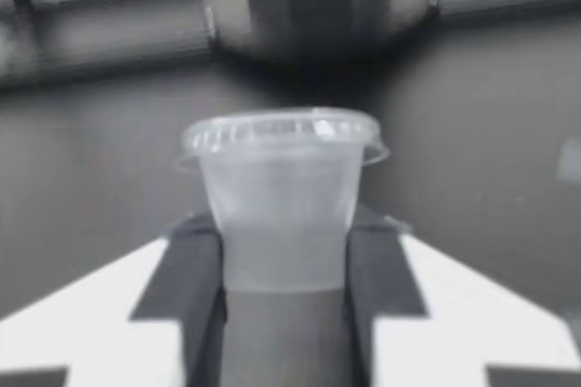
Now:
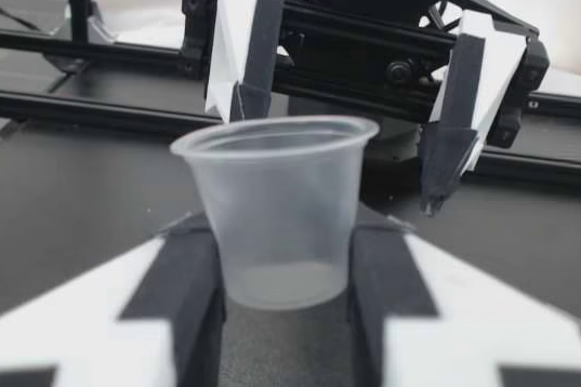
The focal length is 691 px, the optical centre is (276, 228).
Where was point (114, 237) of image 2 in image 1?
[98, 202]
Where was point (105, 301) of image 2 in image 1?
on the gripper
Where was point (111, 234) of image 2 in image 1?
[96, 199]
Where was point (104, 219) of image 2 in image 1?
[85, 187]
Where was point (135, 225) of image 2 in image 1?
[118, 184]
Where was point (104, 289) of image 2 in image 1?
on the gripper
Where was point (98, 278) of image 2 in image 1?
on the gripper
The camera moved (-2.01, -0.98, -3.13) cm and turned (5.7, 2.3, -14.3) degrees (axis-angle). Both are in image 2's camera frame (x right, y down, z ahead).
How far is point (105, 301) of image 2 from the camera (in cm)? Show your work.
Match in image 1: it moves with the camera, so can't triangulate
Estimated depth ~ 7.9 cm
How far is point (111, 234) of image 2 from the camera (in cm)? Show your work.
Match in image 1: (96, 199)
Lens distortion: small
Without the rotation = (96, 199) rotated by (-5.7, -2.3, 14.3) degrees = (71, 220)
Parallax in x = 71 - 111 = -40 px
Pixels from centre = 71 - 276 = -205 px
Depth = (focal length * move right - pixels from centre * move ahead) / parallax = (691 * (-2.01) - (-205) * (-3.13)) / (-40) = (-1388.91 - 641.65) / (-40) = -2030.56 / (-40) = 50.8 cm
